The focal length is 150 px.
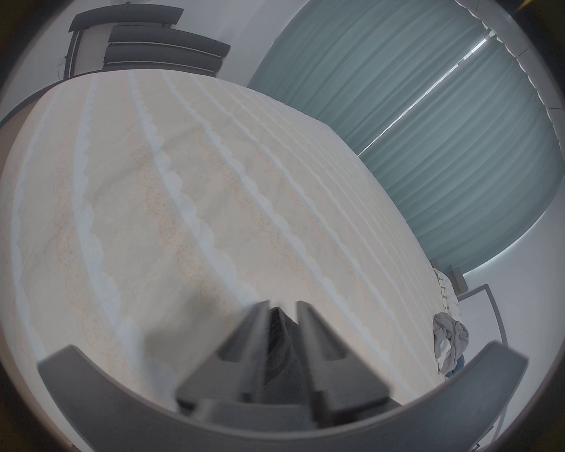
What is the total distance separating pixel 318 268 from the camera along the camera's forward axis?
0.526 ft

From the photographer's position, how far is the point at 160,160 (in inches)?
4.50

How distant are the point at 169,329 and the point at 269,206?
140mm

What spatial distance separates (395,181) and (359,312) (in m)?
1.450

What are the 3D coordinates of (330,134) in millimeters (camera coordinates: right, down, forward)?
(283, -533, 792)

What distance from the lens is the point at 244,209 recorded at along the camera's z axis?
145mm

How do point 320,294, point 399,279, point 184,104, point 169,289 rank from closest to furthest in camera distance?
point 169,289 → point 320,294 → point 184,104 → point 399,279

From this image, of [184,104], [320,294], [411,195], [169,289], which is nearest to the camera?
[169,289]

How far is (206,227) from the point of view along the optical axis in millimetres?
113

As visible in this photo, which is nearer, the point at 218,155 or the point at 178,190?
the point at 178,190

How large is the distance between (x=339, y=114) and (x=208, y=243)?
1.617 meters

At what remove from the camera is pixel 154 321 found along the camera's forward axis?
63 millimetres

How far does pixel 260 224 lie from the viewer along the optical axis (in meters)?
0.148

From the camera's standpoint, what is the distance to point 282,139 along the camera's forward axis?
11.57 inches

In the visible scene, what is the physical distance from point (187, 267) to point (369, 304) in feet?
0.727

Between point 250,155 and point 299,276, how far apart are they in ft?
0.544

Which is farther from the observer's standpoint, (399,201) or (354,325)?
(399,201)

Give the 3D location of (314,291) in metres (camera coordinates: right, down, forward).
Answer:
(0.032, 0.064, 0.141)

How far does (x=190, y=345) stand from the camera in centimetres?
6.8

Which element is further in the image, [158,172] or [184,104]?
[184,104]

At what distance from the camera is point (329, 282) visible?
159mm

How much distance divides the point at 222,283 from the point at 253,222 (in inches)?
2.48

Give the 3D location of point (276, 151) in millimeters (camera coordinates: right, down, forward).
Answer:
(-9, -127, 246)
